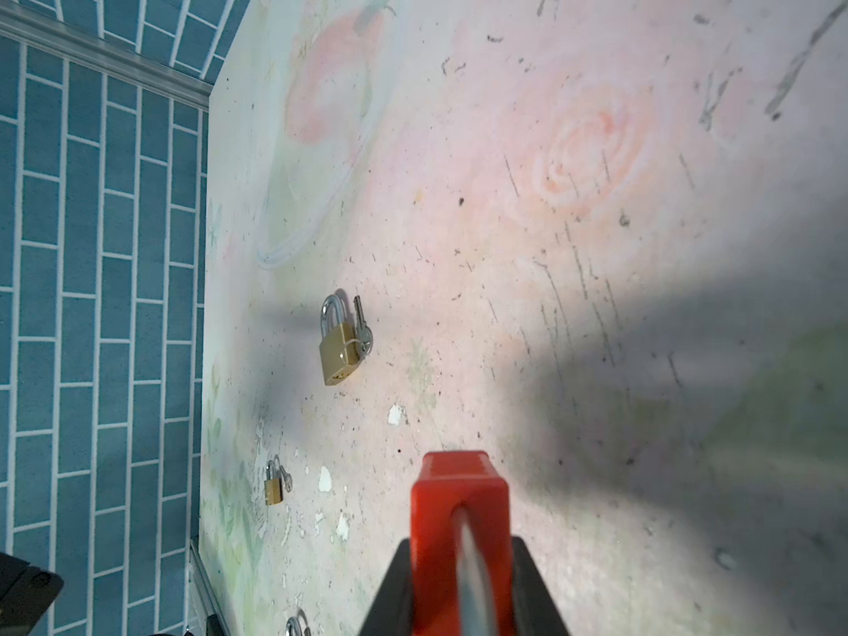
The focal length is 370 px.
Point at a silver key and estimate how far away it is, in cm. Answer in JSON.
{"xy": [362, 325], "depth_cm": 22.3}
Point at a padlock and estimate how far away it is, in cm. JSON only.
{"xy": [340, 358], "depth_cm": 22.5}
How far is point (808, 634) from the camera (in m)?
0.08
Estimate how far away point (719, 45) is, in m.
0.09
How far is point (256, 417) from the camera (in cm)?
38.3
